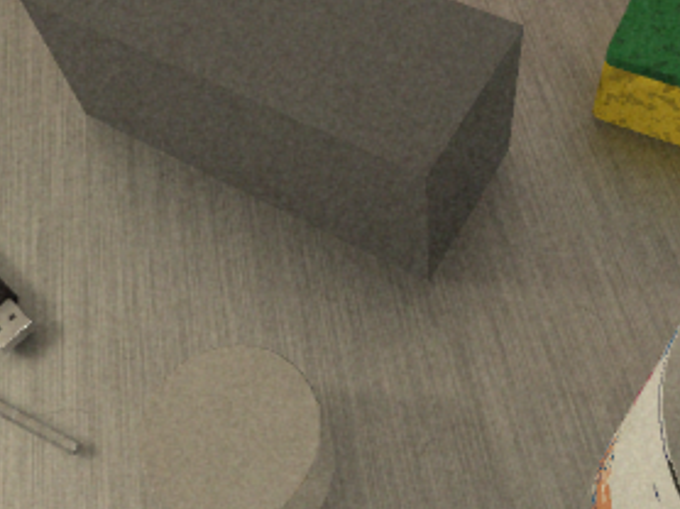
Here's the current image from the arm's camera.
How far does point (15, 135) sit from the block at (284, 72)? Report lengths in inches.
Approximately 4.9 inches.
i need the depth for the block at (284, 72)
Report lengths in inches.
Approximately 8.9 inches.
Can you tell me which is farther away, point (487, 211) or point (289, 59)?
Point (487, 211).
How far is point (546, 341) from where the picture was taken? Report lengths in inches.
Approximately 9.7 inches.
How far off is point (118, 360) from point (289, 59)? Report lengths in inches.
Approximately 4.0 inches.
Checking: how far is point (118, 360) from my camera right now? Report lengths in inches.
Approximately 10.1 inches.
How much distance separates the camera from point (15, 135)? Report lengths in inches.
Approximately 11.8 inches.
